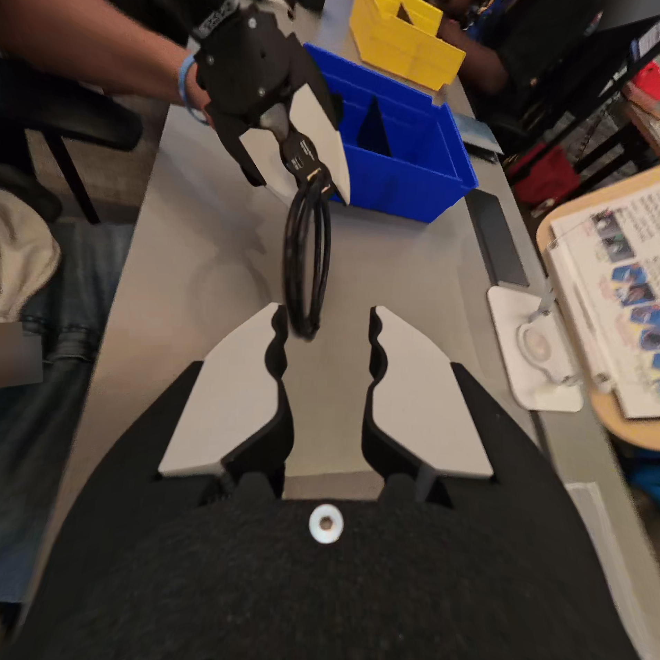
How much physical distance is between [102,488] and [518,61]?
138.2 centimetres

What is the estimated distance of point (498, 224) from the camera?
2.070 ft

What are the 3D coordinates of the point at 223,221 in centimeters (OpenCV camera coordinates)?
(-14.2, -14.5, 37.4)

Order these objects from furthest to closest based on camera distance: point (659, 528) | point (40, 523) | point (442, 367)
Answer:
point (659, 528), point (40, 523), point (442, 367)

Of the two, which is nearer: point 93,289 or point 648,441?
point 648,441

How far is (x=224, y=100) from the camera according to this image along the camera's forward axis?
220 mm

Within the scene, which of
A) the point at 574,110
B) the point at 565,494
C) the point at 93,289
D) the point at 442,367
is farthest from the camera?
the point at 574,110

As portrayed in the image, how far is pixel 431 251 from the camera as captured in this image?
51.0 centimetres

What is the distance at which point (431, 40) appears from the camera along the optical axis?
71.6 cm

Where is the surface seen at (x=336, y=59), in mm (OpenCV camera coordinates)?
(10, -432, 447)

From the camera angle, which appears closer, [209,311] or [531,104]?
[209,311]

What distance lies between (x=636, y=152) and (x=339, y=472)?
298.1 cm

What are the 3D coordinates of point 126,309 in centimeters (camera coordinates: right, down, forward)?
(-21.1, -2.1, 28.9)

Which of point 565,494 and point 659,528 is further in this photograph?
point 659,528

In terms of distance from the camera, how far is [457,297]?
48.8 centimetres

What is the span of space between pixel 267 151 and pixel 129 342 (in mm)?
224

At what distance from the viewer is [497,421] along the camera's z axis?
73 mm

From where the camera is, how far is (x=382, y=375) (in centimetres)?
8.8

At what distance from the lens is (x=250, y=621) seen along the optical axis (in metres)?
0.04

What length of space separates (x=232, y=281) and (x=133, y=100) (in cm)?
155.0

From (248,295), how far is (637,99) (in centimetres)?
307.0

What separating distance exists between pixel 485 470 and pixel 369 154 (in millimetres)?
418

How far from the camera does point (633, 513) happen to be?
0.44m
